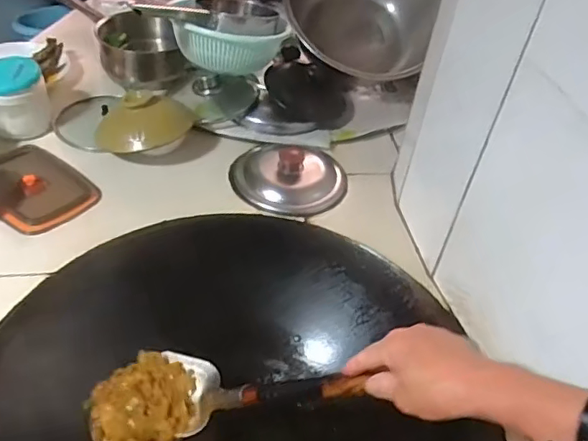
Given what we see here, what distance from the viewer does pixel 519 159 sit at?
0.551 meters

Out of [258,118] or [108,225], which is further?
[258,118]

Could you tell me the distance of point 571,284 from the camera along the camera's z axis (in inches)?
20.80

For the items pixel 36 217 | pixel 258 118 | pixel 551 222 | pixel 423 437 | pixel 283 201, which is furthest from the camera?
pixel 258 118

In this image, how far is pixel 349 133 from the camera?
0.972m

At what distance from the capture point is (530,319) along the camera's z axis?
1.920 ft

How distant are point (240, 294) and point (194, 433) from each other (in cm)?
21.6

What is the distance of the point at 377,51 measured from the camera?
3.682 ft

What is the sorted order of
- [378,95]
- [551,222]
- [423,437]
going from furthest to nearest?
[378,95] > [423,437] > [551,222]

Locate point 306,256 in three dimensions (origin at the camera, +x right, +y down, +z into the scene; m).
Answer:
(0.018, 0.053, 0.806)

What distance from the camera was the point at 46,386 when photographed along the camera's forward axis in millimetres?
632

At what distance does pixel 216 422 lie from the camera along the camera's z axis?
725 mm

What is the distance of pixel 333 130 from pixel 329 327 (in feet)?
1.203

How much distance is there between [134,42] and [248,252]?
0.515 m

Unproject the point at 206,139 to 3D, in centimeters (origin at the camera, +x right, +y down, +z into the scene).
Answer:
(-14.9, -13.7, 92.3)

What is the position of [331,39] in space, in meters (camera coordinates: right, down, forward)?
(0.078, -0.377, 1.135)

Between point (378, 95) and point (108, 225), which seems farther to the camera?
point (378, 95)

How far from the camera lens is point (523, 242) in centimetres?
57.5

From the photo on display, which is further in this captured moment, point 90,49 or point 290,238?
point 90,49

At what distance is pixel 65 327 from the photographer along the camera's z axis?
2.226 ft

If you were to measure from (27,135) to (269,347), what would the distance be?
528 mm

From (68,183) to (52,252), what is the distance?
134mm

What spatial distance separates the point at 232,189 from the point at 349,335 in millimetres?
287
